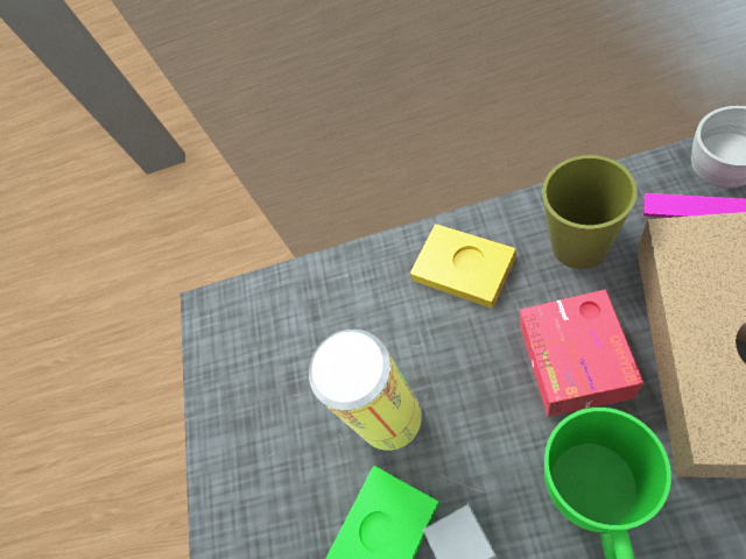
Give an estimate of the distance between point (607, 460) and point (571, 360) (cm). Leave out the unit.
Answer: 8
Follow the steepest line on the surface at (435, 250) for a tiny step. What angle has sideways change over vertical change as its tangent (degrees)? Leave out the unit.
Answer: 90
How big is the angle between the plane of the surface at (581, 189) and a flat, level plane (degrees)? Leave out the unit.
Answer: 83
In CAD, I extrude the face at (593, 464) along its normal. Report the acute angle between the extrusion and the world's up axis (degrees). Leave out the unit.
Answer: 0
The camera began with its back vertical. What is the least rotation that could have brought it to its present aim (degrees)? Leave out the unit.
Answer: 60
